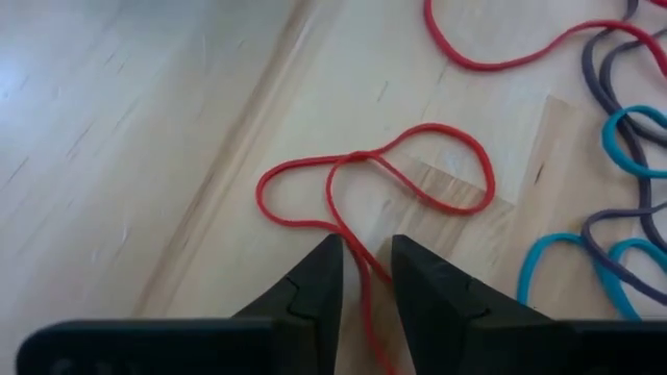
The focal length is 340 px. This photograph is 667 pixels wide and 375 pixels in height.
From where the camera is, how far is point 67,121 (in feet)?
0.361

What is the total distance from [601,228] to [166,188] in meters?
0.151

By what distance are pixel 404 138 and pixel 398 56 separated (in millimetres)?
32

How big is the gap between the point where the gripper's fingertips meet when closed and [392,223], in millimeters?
13

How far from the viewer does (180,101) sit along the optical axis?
11.4cm

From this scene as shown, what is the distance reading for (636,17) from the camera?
0.135m

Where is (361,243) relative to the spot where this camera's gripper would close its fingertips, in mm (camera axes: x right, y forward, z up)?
(-2, 1, 2)

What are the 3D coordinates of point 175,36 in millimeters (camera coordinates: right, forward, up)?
(-57, 119, 55)

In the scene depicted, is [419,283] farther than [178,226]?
No

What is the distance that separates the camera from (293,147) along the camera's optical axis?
4.54 inches

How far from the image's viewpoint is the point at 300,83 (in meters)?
0.120

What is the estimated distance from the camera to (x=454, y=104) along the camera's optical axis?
12.4 cm

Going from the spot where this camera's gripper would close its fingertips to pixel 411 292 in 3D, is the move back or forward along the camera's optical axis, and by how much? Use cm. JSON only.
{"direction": "back", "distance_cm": 2.4}

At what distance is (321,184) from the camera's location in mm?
114

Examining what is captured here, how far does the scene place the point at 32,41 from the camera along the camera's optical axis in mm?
114

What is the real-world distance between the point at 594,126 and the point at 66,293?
0.190 m

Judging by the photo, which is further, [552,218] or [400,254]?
[552,218]

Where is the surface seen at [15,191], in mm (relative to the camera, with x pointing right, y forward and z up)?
(-100, 104, 0)

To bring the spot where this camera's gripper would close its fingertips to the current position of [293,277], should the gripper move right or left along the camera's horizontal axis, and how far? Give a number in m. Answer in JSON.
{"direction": "left", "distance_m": 0.019}

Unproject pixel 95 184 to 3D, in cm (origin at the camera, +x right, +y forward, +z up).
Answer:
(-7.7, 10.7, 0.2)

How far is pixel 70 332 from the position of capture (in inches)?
1.34

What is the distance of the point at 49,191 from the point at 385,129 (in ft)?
0.364

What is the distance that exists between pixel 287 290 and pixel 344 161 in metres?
0.057

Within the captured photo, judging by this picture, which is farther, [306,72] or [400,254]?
[306,72]

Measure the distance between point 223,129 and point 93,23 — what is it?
6.1cm
